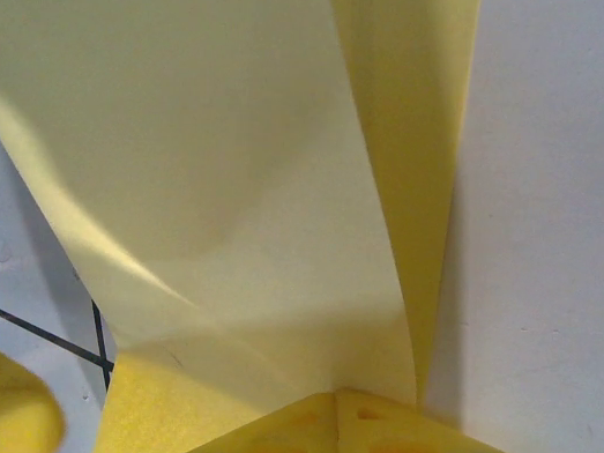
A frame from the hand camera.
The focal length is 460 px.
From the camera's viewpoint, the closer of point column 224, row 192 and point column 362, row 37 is point column 362, row 37.
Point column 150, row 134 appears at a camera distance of 11 cm.
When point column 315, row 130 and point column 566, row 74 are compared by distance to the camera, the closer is point column 566, row 74.
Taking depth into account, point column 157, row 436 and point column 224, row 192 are 8 cm apart.
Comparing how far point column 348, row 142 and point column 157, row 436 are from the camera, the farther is point column 157, row 436.
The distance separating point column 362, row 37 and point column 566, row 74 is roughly 3 cm.
